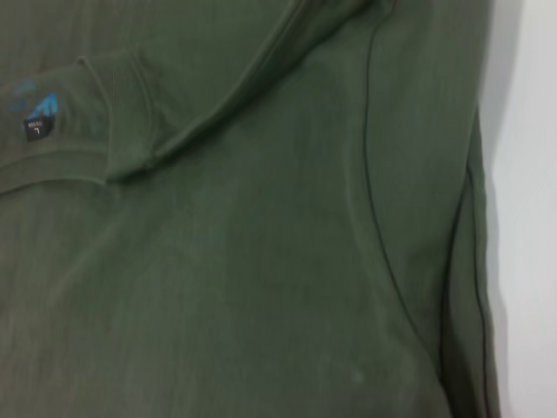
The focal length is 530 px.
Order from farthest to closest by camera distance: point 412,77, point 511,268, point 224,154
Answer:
point 224,154, point 412,77, point 511,268

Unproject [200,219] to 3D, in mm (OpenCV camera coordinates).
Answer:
(-42, 4, 264)

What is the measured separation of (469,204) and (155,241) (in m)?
0.154

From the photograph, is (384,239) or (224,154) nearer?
(384,239)

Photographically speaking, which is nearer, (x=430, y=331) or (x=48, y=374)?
(x=430, y=331)

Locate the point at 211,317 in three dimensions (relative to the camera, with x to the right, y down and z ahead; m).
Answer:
(-0.034, 0.049, 0.245)

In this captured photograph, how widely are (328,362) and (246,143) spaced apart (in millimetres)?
116

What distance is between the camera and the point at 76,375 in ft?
0.873

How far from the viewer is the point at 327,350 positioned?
21.4 centimetres

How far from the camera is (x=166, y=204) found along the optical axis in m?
0.276

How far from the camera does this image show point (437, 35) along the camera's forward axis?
239 millimetres

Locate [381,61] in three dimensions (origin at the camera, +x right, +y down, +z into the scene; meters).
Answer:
(0.046, -0.070, 0.248)

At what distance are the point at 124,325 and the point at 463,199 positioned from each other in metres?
0.171

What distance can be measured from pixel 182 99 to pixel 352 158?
0.112 m

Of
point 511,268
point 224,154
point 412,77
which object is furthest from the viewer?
point 224,154

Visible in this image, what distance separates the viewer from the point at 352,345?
0.686ft

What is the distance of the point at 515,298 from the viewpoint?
0.196 meters

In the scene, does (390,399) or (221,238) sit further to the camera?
(221,238)

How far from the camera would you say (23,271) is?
30.4 cm

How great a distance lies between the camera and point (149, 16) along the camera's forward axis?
327 mm

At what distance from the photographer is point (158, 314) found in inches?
10.12

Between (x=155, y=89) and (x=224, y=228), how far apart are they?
0.339ft

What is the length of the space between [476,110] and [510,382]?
0.109 m
